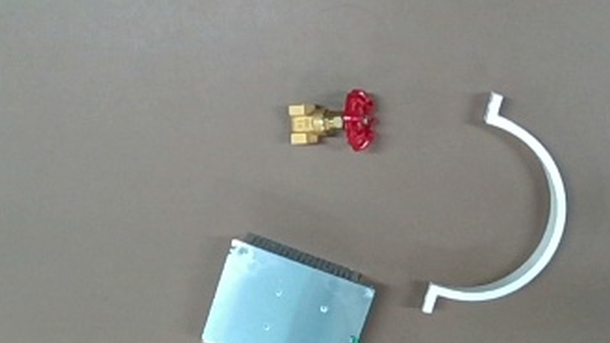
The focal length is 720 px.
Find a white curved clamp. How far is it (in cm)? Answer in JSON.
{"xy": [557, 215], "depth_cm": 60.2}
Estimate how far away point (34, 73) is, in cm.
66.2
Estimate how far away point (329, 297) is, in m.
0.616
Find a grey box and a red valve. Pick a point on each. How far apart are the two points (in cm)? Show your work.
Grey box: pixel (290, 310), depth ≈ 62.1 cm
Red valve: pixel (360, 119), depth ≈ 59.4 cm
Offset in the image plane ≈ 17.4 cm
Depth offset = 62.1 − 59.4 = 2.7 cm
Straight-line distance = √(offset in the image plane² + depth offset²) = √(17.4² + 2.7²) = 17.6 cm
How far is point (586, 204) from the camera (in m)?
0.622
